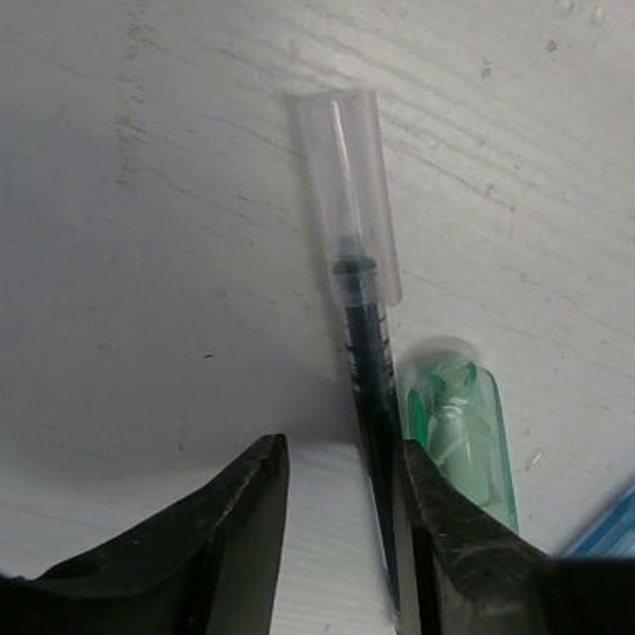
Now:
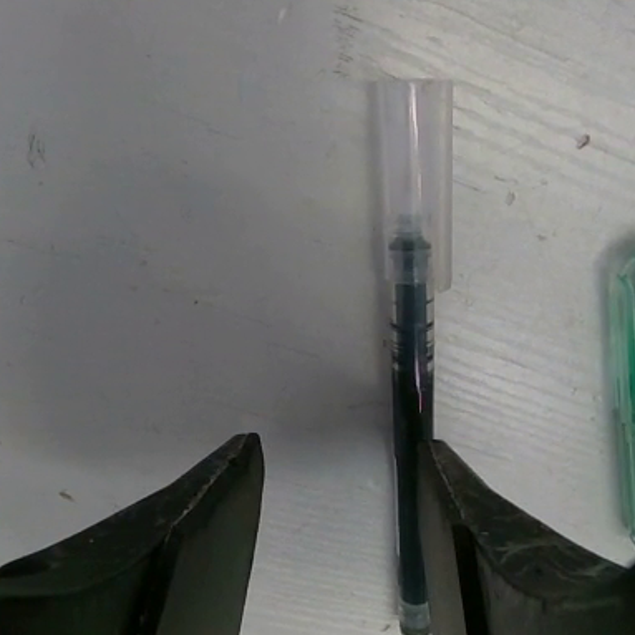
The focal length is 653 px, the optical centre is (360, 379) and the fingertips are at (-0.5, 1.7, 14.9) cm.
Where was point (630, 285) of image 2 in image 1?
[422, 401]
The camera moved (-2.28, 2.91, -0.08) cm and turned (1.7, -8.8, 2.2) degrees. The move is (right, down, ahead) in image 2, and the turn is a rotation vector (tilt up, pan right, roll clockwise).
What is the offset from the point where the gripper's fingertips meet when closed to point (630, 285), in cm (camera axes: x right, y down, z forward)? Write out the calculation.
In image 1: (422, 401)
Lens distortion: small
Without the rotation = (422, 401) rotated by (-1.7, 8.8, -2.2) degrees = (527, 417)
Parallax in y = 417 - 285 = 132 px
Pixels from centre = 417 - 379 = 38 px
Depth = (focal length * move down - pixels from centre * move ahead) / parallax = (653 * 2.91 - 38 * (-0.08)) / 132 = (1900.23 - (-3.04)) / 132 = 1903.27 / 132 = 14.4 cm
Right of the camera = (x - centre x) * depth / focal length = (630 - 360) * 14.4 / 653 = 6.0 cm
Down from the camera = (y - centre y) * depth / focal length = (285 - 379) * 14.4 / 653 = -2.1 cm
Offset = (right, down, depth) - fingertips = (6.0, -2.1, 14.4) - (-0.5, 1.7, 14.9) = (6.5, -3.8, -0.5) cm
Between the fingers? no
